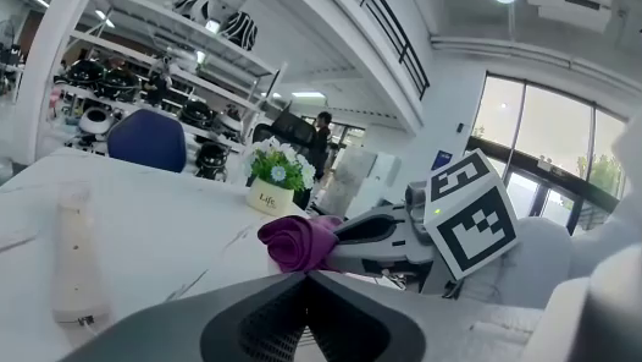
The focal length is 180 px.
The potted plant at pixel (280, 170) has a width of 18 centimeters.
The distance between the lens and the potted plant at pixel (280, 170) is 43 centimeters.
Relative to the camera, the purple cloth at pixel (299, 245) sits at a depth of 18 centimeters.
